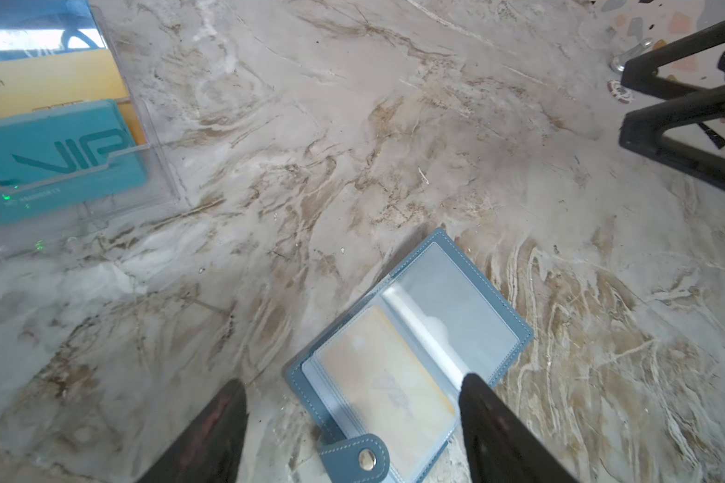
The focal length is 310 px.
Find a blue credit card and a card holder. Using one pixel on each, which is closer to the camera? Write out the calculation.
Blue credit card: pixel (28, 163), depth: about 17.7 cm
Card holder: pixel (433, 327), depth: about 22.7 cm
Comparison: 17.7 < 22.7
Closer: blue credit card
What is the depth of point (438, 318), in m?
0.229
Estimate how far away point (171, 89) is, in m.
0.266
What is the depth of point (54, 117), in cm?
17.5
